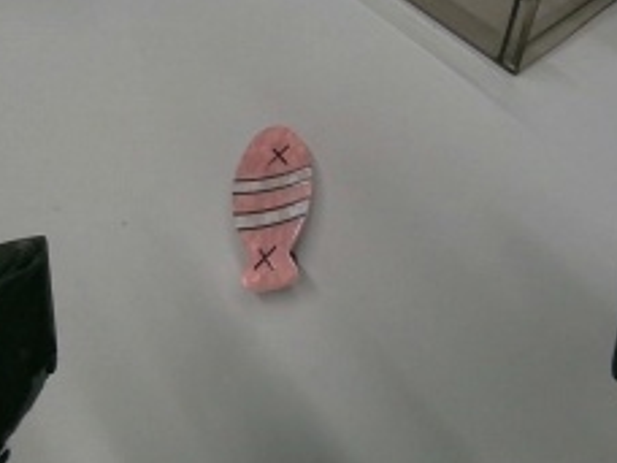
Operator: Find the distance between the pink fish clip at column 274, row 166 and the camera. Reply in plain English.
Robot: The pink fish clip at column 274, row 166 appears at a camera distance of 17.4 centimetres.
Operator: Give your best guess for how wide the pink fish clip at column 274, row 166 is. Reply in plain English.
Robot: A grasp on the pink fish clip at column 274, row 166 requires a jaw opening of about 2.1 centimetres.
